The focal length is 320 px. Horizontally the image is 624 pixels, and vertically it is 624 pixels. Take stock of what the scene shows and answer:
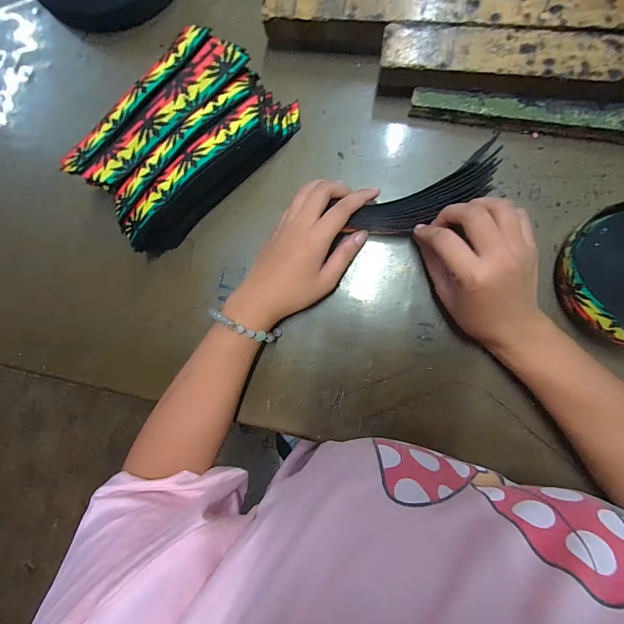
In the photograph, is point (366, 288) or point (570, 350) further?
point (366, 288)

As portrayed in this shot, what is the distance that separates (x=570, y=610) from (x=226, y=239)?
1.158 ft

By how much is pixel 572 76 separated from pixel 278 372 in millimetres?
360

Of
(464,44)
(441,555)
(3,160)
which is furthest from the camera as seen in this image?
(3,160)

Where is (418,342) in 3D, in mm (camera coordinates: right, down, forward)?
(103, 30, 311)

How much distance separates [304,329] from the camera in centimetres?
32.7

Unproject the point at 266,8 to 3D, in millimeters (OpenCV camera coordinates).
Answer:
(-42, -277, 293)

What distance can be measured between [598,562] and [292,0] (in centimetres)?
46.0

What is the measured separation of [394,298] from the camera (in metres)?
0.314

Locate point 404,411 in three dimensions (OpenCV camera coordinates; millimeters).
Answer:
(90, 97, 312)

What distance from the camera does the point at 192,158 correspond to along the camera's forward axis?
0.932 feet

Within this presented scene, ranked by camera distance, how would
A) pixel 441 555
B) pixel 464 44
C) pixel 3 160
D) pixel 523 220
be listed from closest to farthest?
pixel 441 555, pixel 523 220, pixel 464 44, pixel 3 160

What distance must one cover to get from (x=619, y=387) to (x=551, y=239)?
0.137m

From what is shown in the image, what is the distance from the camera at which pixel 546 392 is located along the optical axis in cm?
26.2

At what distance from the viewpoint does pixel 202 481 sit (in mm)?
279

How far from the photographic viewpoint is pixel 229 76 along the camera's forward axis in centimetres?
28.2

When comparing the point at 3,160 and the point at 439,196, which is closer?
the point at 439,196

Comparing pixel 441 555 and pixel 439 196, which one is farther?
pixel 439 196

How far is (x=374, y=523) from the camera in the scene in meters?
0.180

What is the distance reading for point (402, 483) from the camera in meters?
0.199

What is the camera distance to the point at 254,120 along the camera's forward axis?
0.281 m

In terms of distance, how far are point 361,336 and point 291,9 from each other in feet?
1.011

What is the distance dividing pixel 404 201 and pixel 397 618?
0.284 m
